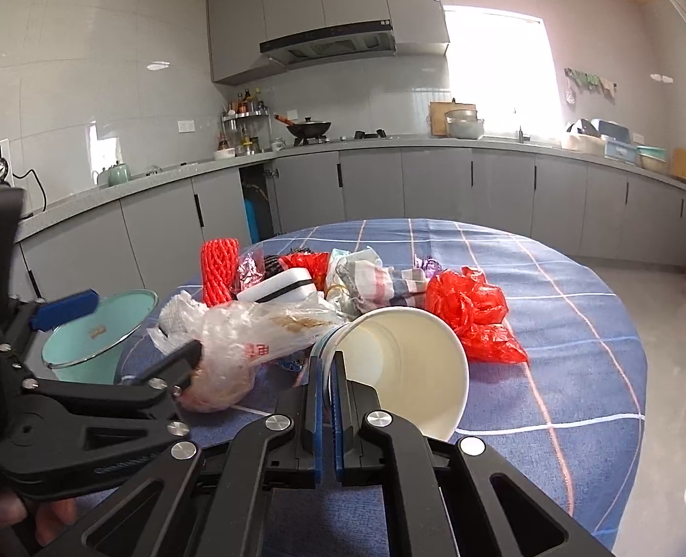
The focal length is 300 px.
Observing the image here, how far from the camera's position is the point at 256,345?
6.43 inches

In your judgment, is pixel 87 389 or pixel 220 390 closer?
pixel 87 389

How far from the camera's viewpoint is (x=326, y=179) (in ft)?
6.000

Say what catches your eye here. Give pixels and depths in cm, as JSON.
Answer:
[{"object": "paper cup", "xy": [403, 353], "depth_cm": 15.9}]

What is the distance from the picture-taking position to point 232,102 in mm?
2131

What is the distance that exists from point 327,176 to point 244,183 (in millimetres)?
586

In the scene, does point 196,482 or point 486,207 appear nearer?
point 196,482

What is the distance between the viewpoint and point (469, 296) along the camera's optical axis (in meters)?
0.226

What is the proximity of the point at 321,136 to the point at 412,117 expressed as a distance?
0.719 meters

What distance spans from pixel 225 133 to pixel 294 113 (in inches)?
22.83

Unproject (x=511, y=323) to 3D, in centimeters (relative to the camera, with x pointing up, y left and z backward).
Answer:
(-4.1, -16.1, -25.3)

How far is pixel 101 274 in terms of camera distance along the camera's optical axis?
71.3 centimetres

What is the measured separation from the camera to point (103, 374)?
0.272m

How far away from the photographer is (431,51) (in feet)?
5.482

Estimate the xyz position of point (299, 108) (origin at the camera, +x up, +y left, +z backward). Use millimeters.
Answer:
(1382, 324, -2152)

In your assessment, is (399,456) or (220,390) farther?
(220,390)

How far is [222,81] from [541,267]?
2540mm

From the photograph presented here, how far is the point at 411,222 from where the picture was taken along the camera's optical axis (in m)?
0.569
